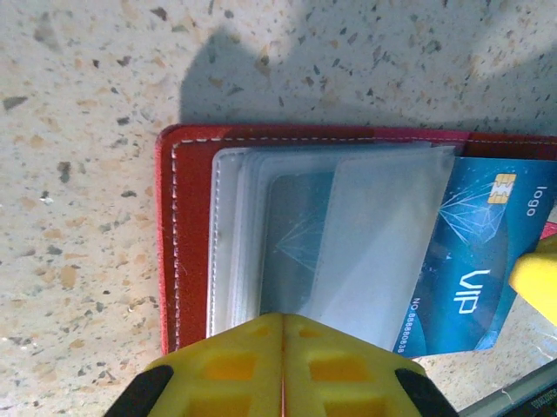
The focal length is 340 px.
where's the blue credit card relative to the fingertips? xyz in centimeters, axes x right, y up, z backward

(7.3, 1.4, -3.4)

